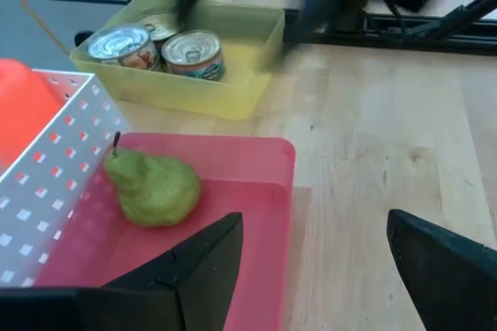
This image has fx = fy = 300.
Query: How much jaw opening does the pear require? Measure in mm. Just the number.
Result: 87
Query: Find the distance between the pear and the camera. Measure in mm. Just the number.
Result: 268
